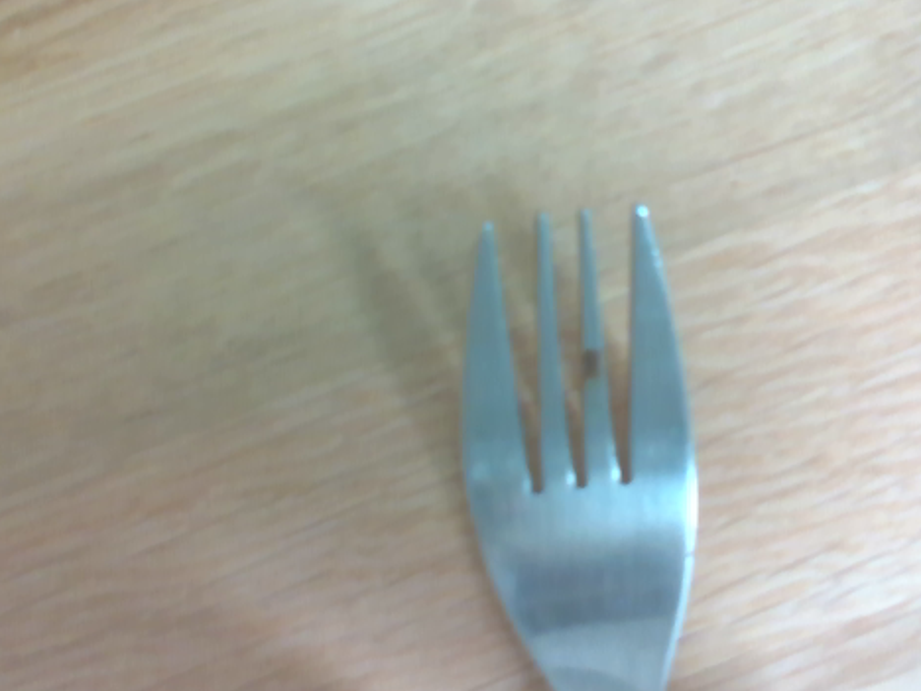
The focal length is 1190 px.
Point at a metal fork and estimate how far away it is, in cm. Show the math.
Location: (587, 556)
Endpoints: (469, 496), (696, 473)
Span in the image = sqrt((696 - 469)^2 + (496 - 473)^2) = 228 px
Physical span ≈ 2.8 cm
Depth = focal length * physical span / span in the image = 1190 * 2.8 / 228 = 14.6 cm
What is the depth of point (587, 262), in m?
0.152
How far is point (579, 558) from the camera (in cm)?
14.8
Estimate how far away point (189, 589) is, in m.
0.151
